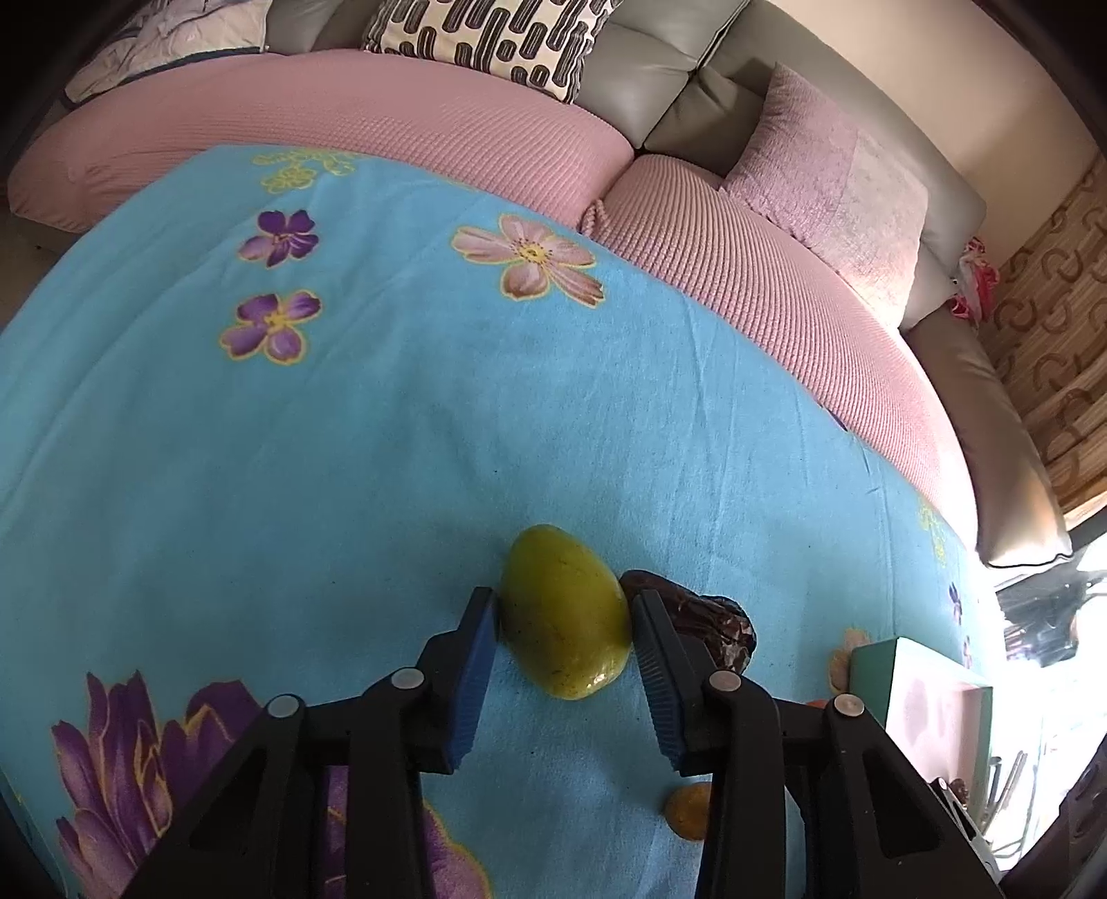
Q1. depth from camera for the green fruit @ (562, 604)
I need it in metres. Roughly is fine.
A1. 0.11

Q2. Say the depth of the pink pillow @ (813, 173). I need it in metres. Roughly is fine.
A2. 0.42

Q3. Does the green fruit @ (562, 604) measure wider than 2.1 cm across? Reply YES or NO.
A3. YES.

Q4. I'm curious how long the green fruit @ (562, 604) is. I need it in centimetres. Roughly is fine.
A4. 5

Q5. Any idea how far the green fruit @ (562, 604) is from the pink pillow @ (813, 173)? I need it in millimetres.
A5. 706

